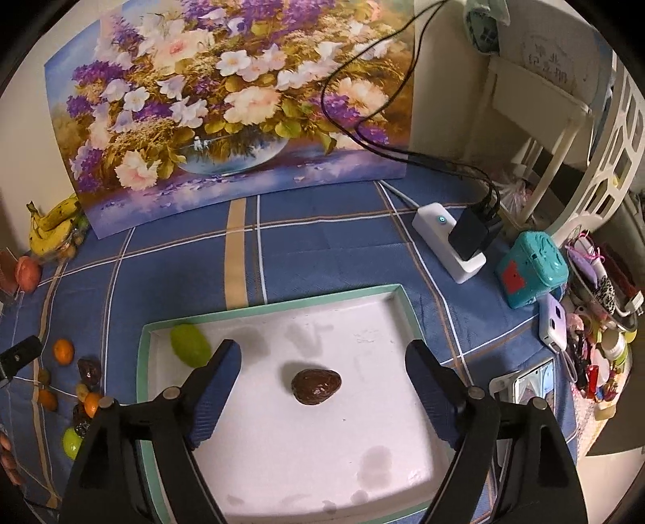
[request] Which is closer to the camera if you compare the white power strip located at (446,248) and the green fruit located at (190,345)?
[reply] green fruit
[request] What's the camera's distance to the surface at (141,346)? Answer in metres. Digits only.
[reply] 0.209
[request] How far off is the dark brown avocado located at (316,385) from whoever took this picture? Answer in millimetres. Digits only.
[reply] 198
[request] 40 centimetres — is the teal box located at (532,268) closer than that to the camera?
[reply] yep
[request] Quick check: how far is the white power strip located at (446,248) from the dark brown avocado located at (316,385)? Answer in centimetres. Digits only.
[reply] 22.7
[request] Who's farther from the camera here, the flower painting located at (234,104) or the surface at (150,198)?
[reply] surface at (150,198)
